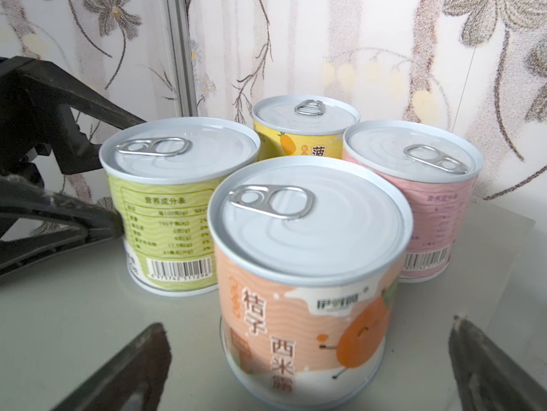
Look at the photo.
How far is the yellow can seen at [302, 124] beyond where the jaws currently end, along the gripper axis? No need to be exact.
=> 12 cm forward.
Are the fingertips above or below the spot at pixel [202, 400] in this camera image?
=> The fingertips appear above the spot at pixel [202, 400] in the camera image.
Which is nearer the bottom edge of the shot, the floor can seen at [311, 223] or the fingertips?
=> The fingertips are closer to the bottom edge than the floor can seen at [311, 223].
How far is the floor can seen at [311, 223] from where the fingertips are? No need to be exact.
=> 3 cm in a straight line.
